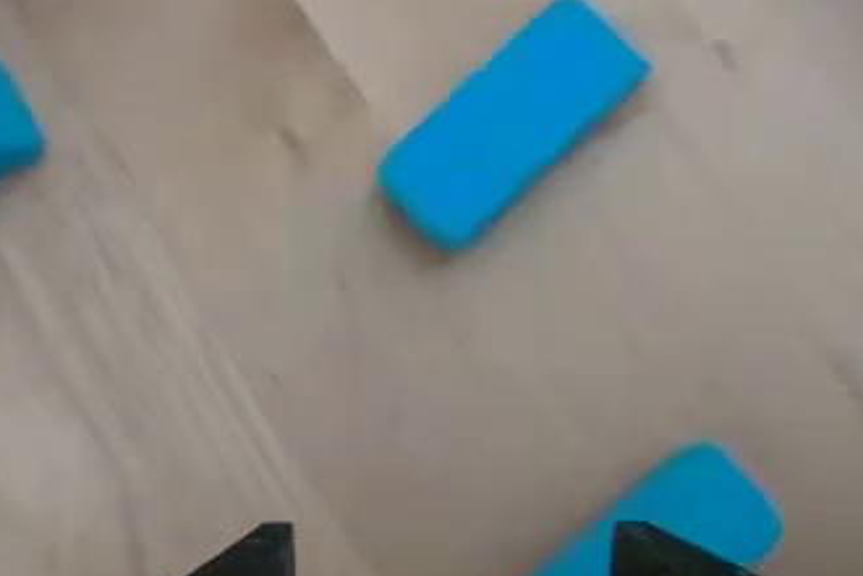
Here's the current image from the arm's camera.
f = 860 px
To look directly at the light-blue eraser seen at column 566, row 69, should a person sharing the camera's viewpoint turn left or right? Answer: right
To move the light-blue eraser farther from the frame's centre, would a left or right pan of the camera help? Answer: left
